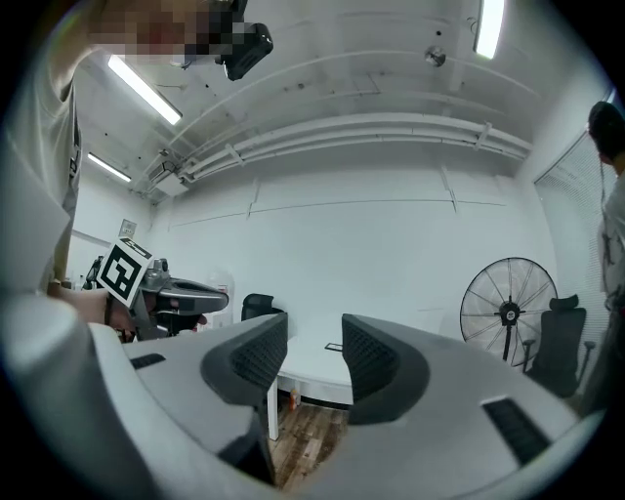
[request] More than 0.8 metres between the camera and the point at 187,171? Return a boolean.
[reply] true
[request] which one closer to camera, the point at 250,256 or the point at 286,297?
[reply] the point at 286,297
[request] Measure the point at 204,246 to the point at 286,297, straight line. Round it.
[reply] roughly 1.5 metres
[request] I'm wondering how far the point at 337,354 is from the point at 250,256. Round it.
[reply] roughly 1.3 metres
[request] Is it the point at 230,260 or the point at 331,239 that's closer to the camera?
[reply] the point at 331,239
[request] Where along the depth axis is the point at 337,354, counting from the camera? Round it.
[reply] roughly 0.9 metres
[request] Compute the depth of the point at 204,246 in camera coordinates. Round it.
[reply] roughly 1.9 metres
